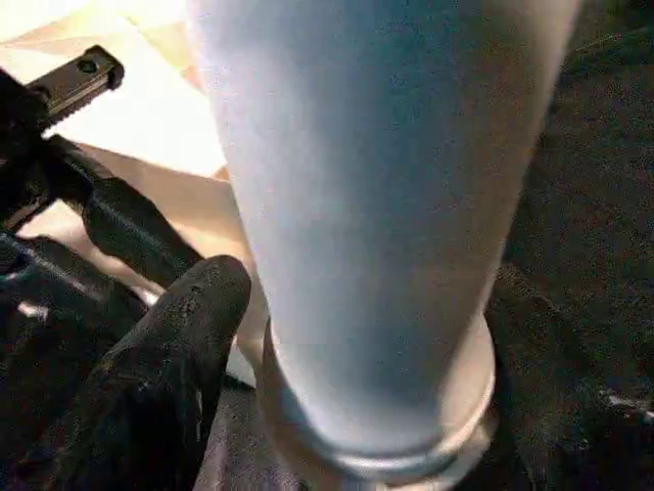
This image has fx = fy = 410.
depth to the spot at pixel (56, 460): 0.055 metres
